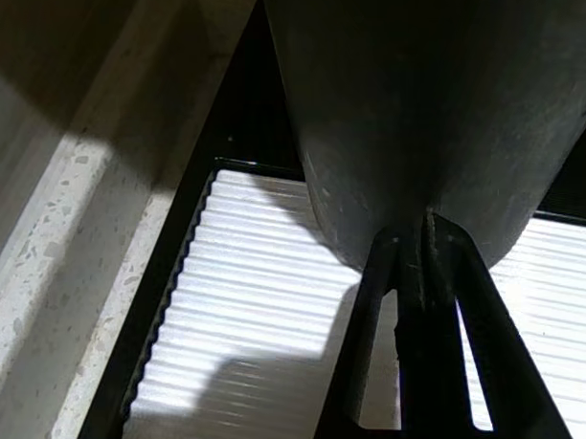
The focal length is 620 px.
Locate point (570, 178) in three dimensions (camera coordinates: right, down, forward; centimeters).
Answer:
(8.1, -1.2, 17.5)

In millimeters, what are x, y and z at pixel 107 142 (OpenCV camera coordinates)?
(-64, -27, 231)

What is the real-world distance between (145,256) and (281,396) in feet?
0.385

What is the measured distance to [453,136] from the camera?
100 millimetres

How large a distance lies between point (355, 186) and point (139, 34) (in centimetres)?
16.6

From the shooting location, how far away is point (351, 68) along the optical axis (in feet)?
0.312

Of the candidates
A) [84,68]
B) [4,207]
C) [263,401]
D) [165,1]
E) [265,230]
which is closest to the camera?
[263,401]

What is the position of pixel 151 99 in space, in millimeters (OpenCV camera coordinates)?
(-54, -46, 253)

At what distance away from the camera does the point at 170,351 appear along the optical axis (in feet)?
0.518

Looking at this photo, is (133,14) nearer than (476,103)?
No

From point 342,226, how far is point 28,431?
0.129 m

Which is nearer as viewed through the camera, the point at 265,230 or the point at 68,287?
the point at 265,230

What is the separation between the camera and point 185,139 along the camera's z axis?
27.9cm

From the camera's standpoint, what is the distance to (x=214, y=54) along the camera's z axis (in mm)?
298

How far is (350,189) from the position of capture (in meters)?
0.123

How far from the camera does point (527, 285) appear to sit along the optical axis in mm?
157

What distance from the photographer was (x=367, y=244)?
5.45 inches

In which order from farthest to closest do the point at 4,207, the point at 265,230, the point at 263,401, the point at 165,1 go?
the point at 165,1
the point at 4,207
the point at 265,230
the point at 263,401

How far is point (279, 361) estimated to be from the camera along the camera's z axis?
0.153m

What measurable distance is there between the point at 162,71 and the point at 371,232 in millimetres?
155

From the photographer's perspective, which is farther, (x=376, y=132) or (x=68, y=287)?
(x=68, y=287)

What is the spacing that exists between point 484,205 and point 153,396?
0.091 meters

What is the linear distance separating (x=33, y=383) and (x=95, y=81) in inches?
4.32
